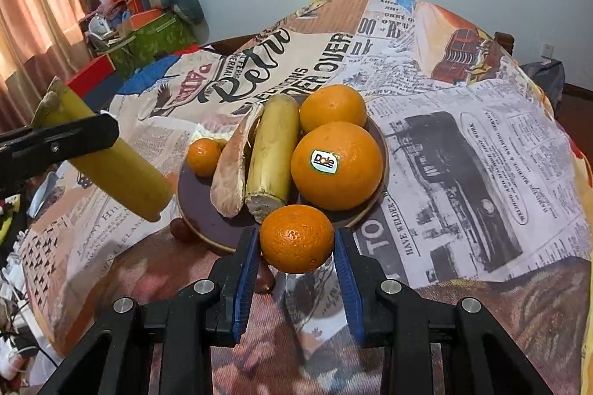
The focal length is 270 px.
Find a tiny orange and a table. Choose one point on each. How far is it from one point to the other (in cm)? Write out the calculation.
Tiny orange: pixel (204, 156), depth ≈ 23.8 cm
Table: pixel (477, 142), depth ≈ 22.3 cm
Gap in the image plane ≈ 26.2 cm
Depth gap = 23.8 − 22.3 = 1.5 cm
Straight-line distance = √(gap in the image plane² + depth gap²) = √(26.2² + 1.5²) = 26.2 cm
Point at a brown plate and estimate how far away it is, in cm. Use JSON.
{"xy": [210, 226], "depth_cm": 20.8}
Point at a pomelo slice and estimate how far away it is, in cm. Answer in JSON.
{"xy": [231, 174], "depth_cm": 20.9}
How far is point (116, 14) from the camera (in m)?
1.28
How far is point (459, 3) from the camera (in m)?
1.01
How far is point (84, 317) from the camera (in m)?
0.16
